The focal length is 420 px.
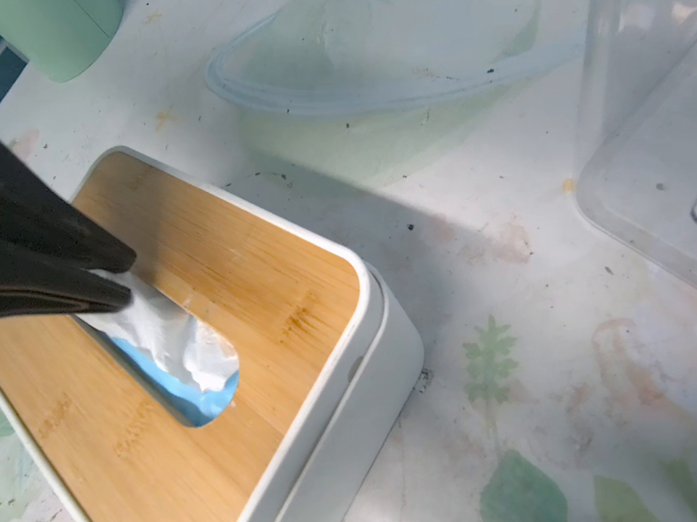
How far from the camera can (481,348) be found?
17.9cm

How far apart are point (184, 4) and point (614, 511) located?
0.470 metres

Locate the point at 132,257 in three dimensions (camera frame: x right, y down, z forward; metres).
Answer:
(-0.082, 0.000, 0.157)

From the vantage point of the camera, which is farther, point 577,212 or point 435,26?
point 435,26

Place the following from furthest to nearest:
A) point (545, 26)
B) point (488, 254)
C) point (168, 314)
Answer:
point (545, 26), point (488, 254), point (168, 314)

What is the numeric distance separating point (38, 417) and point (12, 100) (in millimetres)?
457

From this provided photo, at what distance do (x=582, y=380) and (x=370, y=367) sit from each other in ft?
0.287

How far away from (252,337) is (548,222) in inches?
5.48

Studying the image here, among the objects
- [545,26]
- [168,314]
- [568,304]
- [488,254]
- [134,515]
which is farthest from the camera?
[545,26]

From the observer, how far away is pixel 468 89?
0.240m

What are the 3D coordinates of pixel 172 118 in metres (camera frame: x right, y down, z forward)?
(-0.139, -0.103, 0.341)

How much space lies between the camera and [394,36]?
0.280 meters

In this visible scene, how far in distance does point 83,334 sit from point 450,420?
0.508 feet

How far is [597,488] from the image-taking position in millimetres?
144

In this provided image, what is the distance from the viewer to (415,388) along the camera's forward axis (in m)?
0.181

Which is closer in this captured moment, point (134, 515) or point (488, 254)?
point (134, 515)

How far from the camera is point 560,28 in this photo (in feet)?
0.767

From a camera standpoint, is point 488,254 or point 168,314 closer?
point 168,314

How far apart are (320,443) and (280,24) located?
30.4cm

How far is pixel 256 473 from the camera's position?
4.57 inches

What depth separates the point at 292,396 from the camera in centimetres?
12.2

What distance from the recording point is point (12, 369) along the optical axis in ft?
0.570

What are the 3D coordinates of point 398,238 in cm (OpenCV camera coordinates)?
(2.6, -1.0, 21.8)
